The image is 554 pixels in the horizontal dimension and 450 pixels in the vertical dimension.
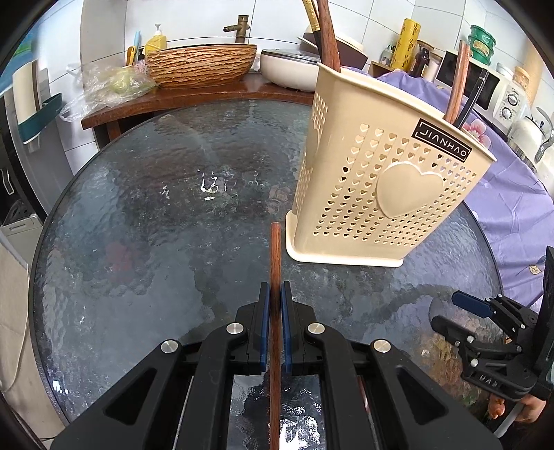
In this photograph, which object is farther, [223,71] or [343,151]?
[223,71]

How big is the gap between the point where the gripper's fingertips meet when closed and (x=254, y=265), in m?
0.060

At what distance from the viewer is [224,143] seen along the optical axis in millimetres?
313

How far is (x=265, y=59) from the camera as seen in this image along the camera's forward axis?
0.515 m

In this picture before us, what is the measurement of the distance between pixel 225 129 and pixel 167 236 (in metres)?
0.246

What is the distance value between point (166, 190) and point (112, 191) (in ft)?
0.281

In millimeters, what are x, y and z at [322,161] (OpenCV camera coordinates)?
(26, -41, 115)

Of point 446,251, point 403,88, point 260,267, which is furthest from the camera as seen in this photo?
point 403,88

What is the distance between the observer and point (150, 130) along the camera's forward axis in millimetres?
324

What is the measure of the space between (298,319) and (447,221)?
35.9 cm

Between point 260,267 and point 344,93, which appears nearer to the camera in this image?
point 344,93

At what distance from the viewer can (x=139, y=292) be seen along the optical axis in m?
0.151

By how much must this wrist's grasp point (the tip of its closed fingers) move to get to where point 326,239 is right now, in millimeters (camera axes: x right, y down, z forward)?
(42, -29, 43)

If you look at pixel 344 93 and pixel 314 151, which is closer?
pixel 344 93

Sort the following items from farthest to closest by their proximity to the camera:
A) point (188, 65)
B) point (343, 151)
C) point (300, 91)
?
1. point (300, 91)
2. point (188, 65)
3. point (343, 151)

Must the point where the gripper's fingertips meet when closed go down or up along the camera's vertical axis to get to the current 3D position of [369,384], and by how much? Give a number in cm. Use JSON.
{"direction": "down", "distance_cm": 2.1}

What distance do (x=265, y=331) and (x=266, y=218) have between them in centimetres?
15.3

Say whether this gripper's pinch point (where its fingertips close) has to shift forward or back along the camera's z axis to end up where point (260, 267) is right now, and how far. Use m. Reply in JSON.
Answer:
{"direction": "forward", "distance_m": 0.056}

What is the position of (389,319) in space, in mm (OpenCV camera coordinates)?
(107, 82, 169)

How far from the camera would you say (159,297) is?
15.3cm

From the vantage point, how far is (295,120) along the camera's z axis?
0.416 m

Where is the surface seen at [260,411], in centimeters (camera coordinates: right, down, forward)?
(-1.2, 12.7, 11.2)

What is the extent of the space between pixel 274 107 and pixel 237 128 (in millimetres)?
172

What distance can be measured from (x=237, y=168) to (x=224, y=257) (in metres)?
0.137

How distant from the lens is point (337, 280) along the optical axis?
0.188m

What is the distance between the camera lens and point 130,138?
300 millimetres

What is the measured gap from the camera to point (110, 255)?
6.46 inches
